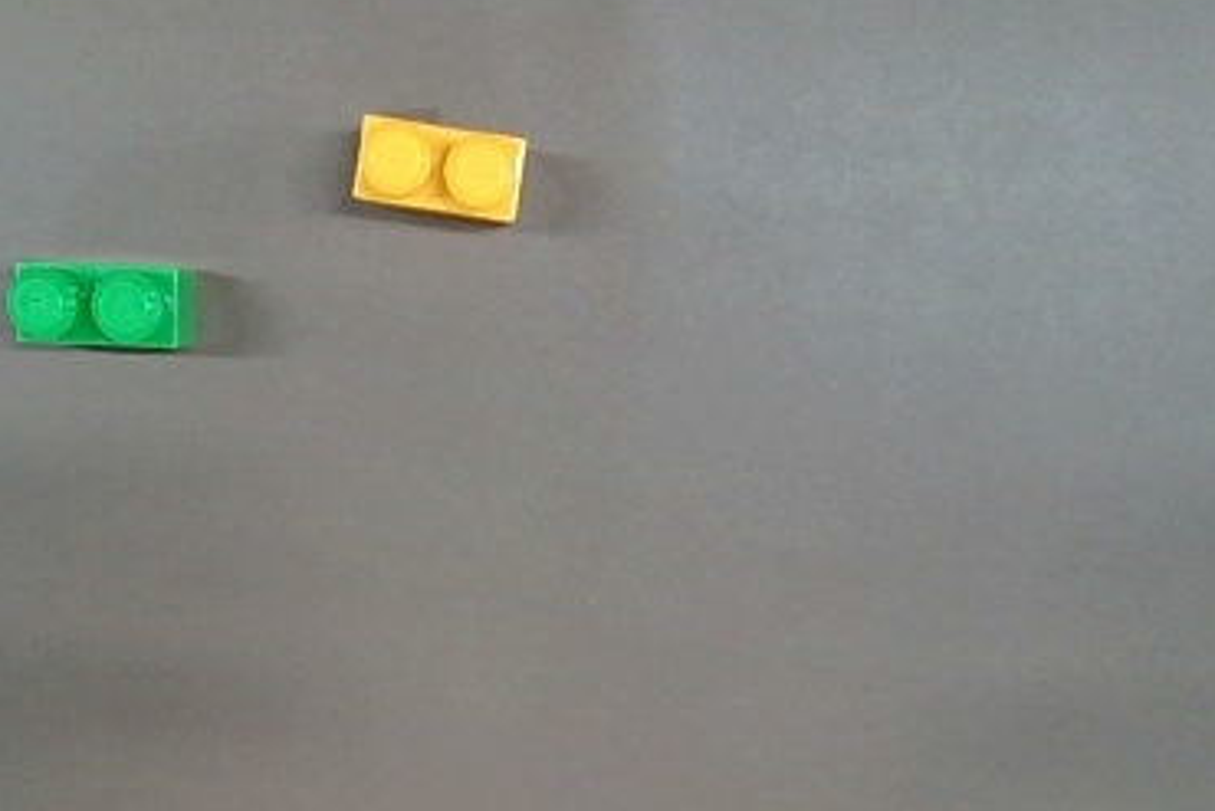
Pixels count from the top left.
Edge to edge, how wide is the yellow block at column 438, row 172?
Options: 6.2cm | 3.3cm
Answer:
3.3cm
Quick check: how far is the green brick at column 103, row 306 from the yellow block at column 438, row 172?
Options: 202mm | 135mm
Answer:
135mm
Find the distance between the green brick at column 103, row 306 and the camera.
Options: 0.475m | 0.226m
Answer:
0.475m
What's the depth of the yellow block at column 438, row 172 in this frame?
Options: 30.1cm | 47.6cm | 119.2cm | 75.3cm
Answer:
47.6cm
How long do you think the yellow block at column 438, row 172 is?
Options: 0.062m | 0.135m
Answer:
0.062m
